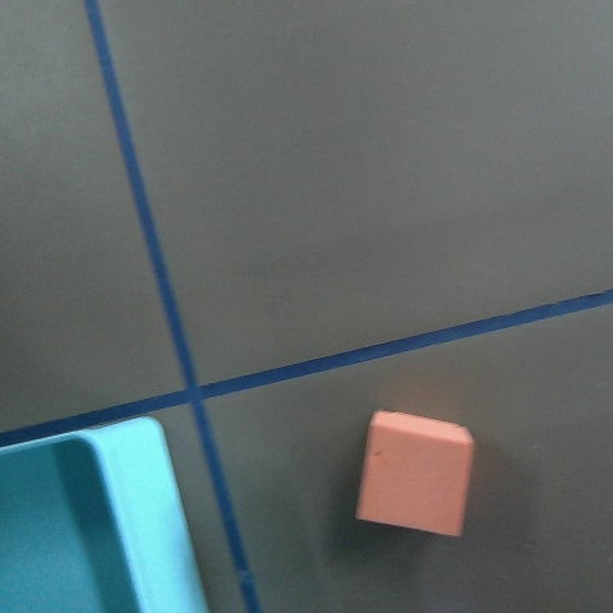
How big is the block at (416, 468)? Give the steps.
Real span ≈ 7.2 cm
Edge pixels: (408, 526), (424, 418)
Apparent span = √((424 − 408)² + (526 − 418)²) = 109 px
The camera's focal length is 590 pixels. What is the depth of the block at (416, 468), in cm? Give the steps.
Depth = focal length × real span ÷ apparent span = 590 × 7.2 ÷ 109 = 39.0 cm
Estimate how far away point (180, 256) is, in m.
0.433
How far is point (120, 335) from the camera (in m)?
0.433
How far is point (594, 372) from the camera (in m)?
0.426
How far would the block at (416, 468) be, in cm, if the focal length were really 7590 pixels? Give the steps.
Depth = focal length × real span ÷ apparent span = 7590 × 7.2 ÷ 109 = 501.4 cm
